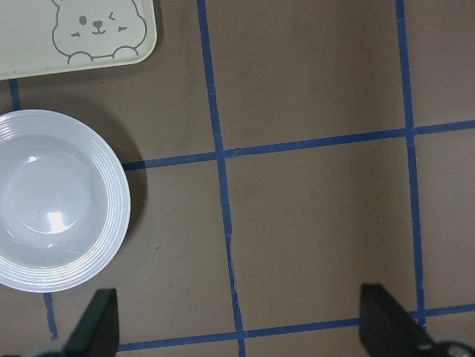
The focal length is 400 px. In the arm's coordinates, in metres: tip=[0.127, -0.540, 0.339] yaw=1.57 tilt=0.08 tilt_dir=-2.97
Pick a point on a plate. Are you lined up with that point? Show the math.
Plate: at (38, 199)
Going straight down, the gripper lands at: (221, 188)
Offset right in the image ≈ -0.230 m
Offset up in the image ≈ -0.010 m
Image right, in the arm's axes = (cos(yaw), sin(yaw)) = (cos(1.57), sin(1.57)) = (0.001, 1.000)
Image up, in the arm's axes = (-sin(yaw), cos(yaw)) = (-1.000, 0.001)
Move = offset right × image right + offset up × image up = -0.230 × (0.001, 1.000) + (-0.010) × (-1.000, 0.001) = (0.010, -0.230) m
New position = tip + move = (0.127, -0.540) + (0.010, -0.230) = (0.137, -0.770) m
Length of the move = √(0.010² + (-0.230)²) = 0.230 m
Lined up (within 0.02 m)? 0.230 ≥ 0.02, so no
